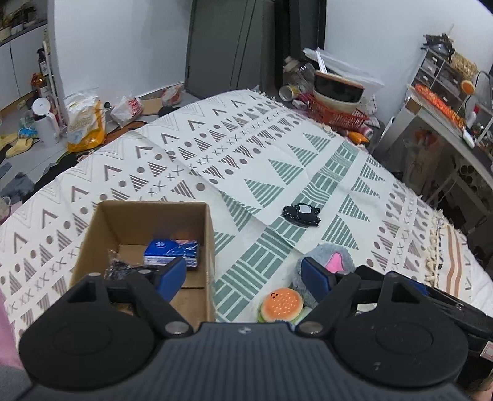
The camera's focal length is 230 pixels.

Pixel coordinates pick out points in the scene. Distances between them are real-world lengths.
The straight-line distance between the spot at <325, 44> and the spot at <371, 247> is 955 millimetres.
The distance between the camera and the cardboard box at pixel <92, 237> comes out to 242 millimetres.
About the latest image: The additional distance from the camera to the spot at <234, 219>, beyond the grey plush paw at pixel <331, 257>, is 108 millimetres.
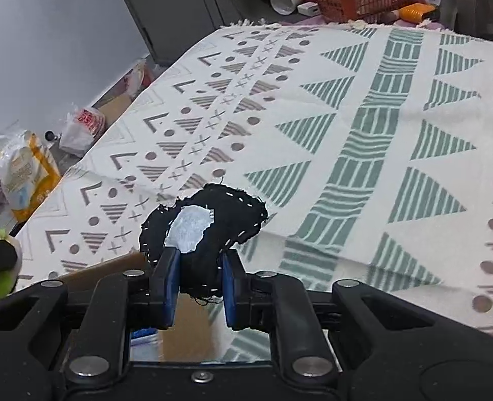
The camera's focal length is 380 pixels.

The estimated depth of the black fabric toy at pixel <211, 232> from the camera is 147 millimetres.
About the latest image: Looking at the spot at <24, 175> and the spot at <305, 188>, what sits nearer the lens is the spot at <305, 188>.
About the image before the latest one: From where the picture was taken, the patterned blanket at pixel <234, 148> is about 508 millimetres away.
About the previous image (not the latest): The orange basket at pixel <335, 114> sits 606 millimetres from the camera.
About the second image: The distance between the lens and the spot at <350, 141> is 432 millimetres.
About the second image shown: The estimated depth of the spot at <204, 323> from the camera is 309 millimetres.
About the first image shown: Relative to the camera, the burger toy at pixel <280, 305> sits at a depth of 271 millimetres.
